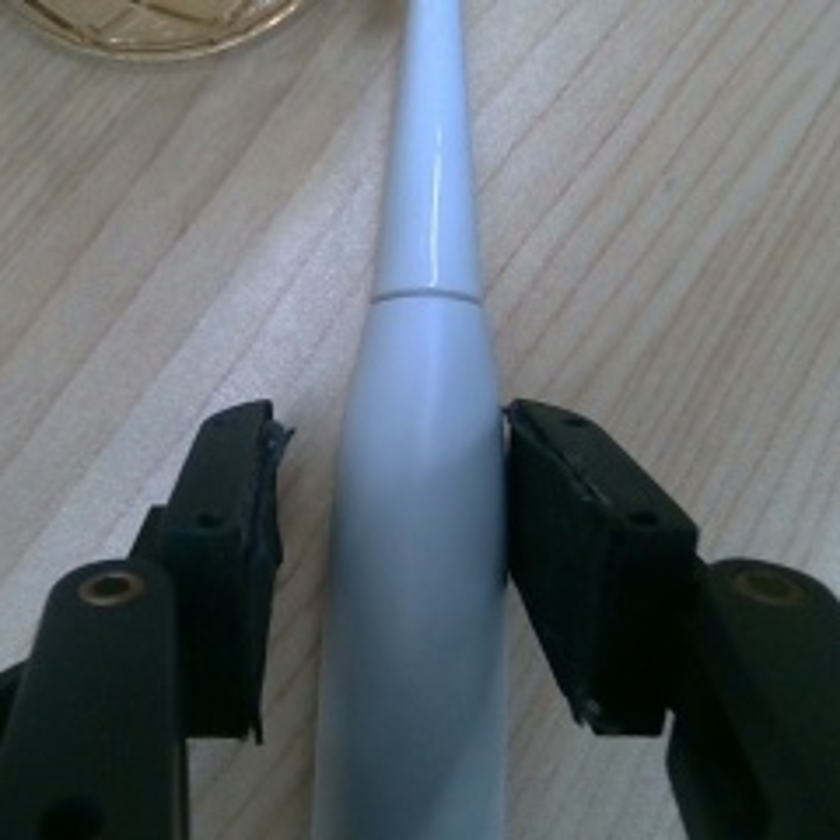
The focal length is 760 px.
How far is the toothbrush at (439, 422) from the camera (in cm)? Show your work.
True size ≈ 1.9 cm
Endpoints: (344, 417), (502, 426)
Size in pixels = √((502 − 344)² + (426 − 417)²) = 158 px
Distance = focal length × true size / size in pixels = 760 × 1.9 / 158 = 9.1 cm
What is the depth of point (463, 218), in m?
0.095
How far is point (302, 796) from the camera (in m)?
0.113
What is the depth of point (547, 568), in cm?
8.3
